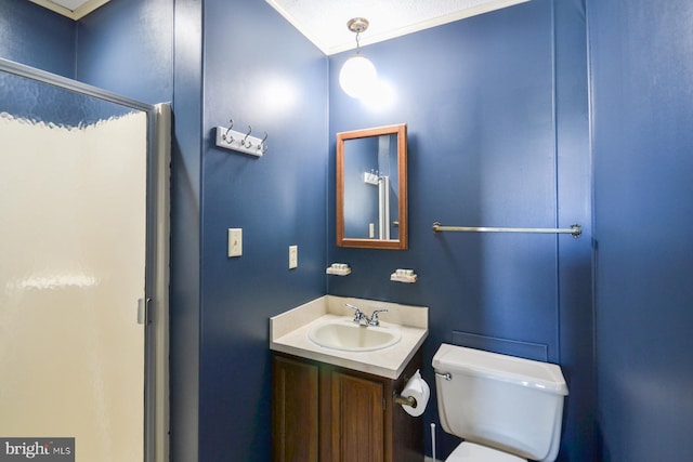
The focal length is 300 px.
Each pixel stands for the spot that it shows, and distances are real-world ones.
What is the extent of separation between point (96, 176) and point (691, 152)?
1.70 metres

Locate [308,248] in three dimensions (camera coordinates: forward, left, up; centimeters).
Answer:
(171, 22, -10)

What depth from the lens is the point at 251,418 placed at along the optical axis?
4.33ft

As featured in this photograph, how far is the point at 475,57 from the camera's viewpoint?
1501mm

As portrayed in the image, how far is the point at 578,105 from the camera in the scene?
130 cm

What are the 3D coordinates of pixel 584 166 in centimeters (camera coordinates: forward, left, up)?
(130, -104, 28)

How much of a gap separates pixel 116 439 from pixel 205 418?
1.21 feet

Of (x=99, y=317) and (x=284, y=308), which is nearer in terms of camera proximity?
(x=99, y=317)

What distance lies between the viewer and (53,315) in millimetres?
1021

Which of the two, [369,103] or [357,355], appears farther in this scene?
[369,103]

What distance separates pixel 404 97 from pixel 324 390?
154cm

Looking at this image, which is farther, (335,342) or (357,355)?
(335,342)

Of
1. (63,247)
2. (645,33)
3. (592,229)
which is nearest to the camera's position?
(645,33)

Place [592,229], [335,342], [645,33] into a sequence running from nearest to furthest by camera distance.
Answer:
[645,33] → [592,229] → [335,342]

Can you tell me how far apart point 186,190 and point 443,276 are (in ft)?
4.17

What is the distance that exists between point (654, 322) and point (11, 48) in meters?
2.70

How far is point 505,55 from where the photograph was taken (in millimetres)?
1445

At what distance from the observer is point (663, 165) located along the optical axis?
0.70 meters

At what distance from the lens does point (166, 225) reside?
118cm

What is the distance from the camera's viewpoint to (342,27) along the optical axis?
1.63 meters

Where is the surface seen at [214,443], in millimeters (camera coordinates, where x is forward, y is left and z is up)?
(1151, 511, -824)

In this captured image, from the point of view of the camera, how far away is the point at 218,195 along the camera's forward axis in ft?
3.86

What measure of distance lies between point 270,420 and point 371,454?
52cm
